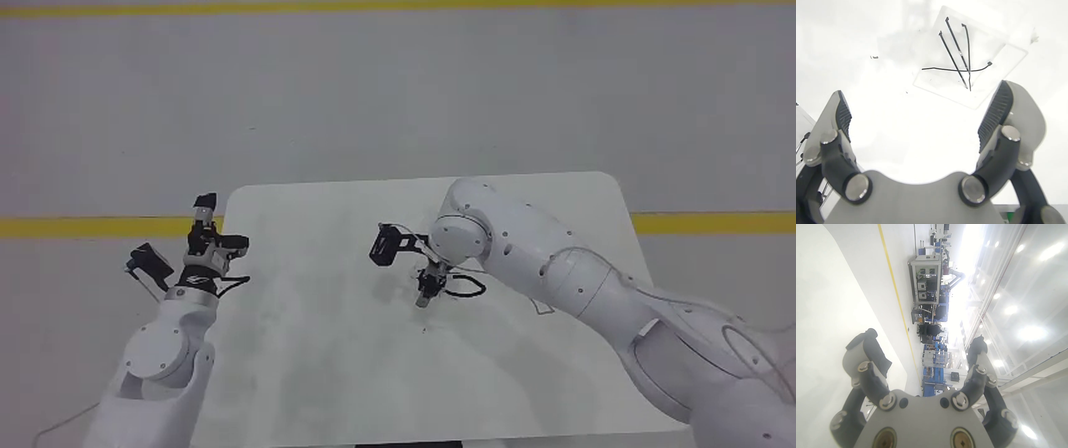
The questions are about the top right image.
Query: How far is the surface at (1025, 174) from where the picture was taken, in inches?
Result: That's 3.4in.
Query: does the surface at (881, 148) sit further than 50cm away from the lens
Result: no
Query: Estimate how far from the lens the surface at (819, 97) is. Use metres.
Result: It's roughly 0.265m from the lens.
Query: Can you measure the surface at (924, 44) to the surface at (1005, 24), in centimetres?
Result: Just about 9.8cm.
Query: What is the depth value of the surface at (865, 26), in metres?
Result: About 0.170m from the camera.
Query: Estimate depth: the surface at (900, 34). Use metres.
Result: Roughly 0.177m from the viewpoint.
